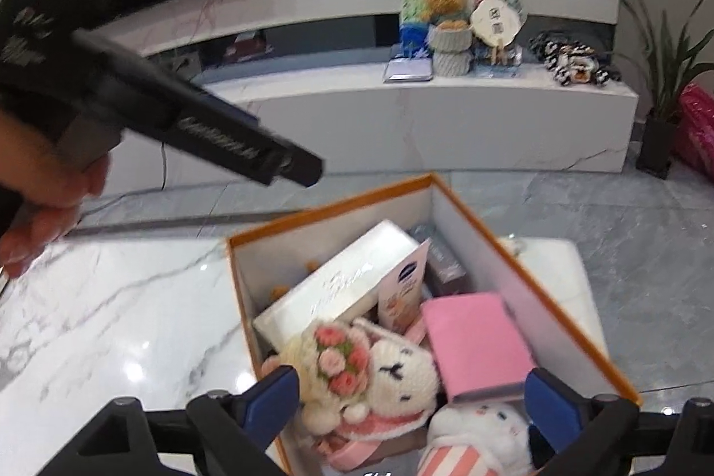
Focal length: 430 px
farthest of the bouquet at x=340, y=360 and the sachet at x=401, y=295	sachet
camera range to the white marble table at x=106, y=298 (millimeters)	471
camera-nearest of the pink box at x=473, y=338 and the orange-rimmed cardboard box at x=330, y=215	pink box
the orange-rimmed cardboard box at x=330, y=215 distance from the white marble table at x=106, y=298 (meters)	0.355
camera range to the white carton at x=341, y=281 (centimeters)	36.5
